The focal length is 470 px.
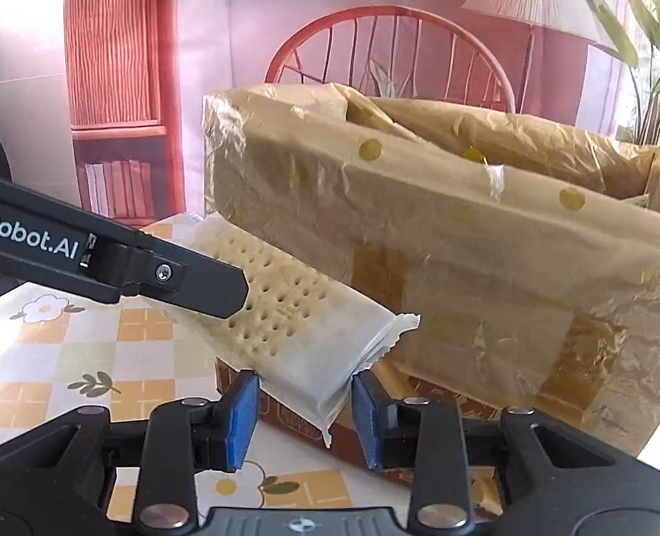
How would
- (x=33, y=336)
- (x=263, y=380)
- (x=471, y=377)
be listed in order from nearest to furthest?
1. (x=263, y=380)
2. (x=471, y=377)
3. (x=33, y=336)

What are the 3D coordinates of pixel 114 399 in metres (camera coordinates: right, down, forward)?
(-0.175, 0.108, 0.347)

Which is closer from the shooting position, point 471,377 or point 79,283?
point 79,283

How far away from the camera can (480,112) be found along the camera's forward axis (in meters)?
0.365

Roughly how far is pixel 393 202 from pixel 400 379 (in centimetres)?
10.3

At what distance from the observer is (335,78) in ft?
2.184

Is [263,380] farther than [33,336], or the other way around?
[33,336]

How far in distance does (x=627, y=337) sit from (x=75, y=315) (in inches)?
18.58

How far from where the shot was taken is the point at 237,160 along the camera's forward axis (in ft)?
0.831

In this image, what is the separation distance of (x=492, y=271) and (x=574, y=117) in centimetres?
63.7

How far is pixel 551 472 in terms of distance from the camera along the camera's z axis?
2.56 inches

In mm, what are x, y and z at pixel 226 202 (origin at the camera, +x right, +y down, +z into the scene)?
(-60, -38, 269)

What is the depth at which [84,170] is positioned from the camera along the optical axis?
0.725 m

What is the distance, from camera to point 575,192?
169 mm

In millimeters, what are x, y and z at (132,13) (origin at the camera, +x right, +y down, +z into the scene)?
(-294, -388, 596)

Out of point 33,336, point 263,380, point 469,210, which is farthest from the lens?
point 33,336

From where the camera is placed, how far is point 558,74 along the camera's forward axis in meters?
0.649

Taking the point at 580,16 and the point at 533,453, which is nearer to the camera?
the point at 533,453

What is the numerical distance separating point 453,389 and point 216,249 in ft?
0.477

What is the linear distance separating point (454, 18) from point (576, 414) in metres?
0.604

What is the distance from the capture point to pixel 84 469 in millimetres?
64

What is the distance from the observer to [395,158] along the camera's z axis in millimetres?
199

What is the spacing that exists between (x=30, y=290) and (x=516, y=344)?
507mm
